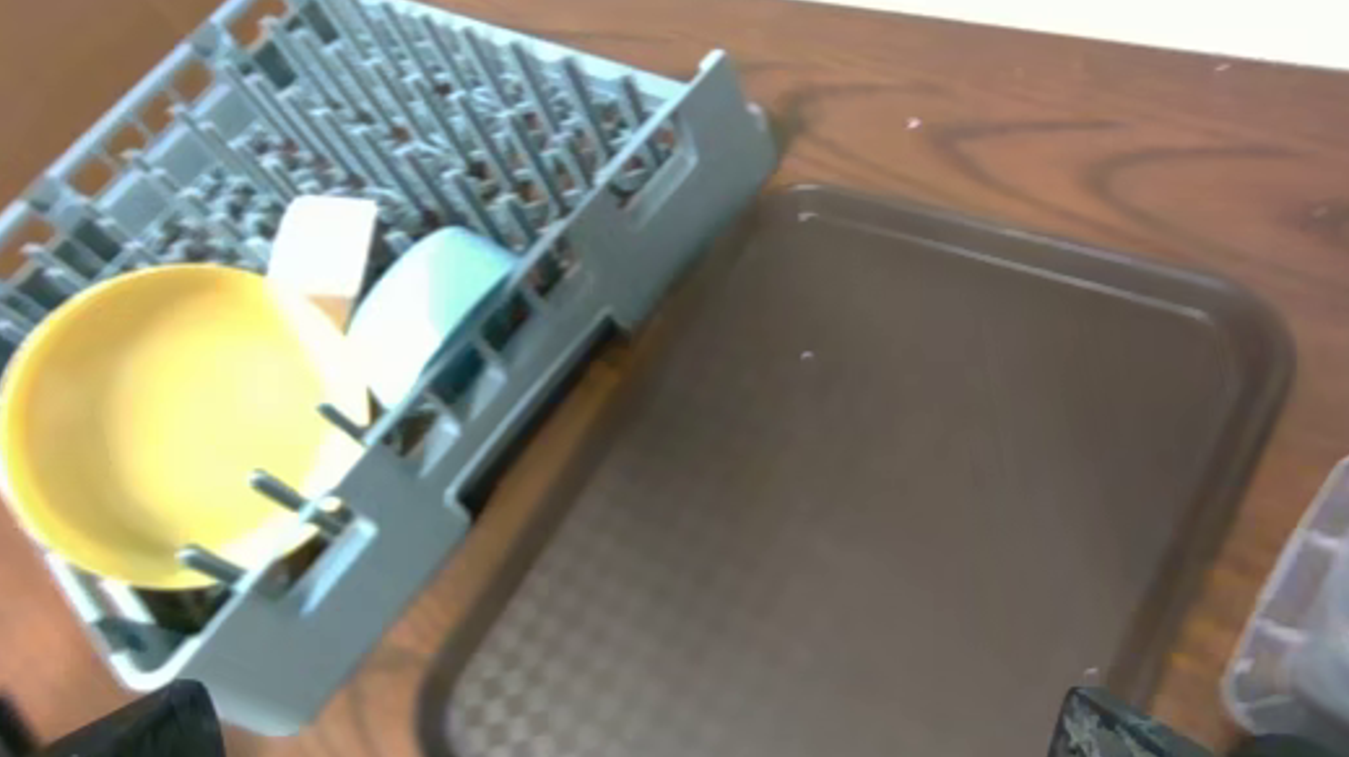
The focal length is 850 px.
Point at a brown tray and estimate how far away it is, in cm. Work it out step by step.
Location: (877, 537)
Endpoints: (591, 455), (1138, 697)
Size in pixels = sqrt((1138 - 591)**2 + (697 - 455)**2) = 598 px
Actual size ~ 29.2 cm
Distance from the camera = focal length * actual size / size in pixels = 850 * 29.2 / 598 = 41.5 cm
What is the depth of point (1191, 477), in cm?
38.0
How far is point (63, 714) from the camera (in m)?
0.545
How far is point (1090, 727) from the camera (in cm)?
8.3
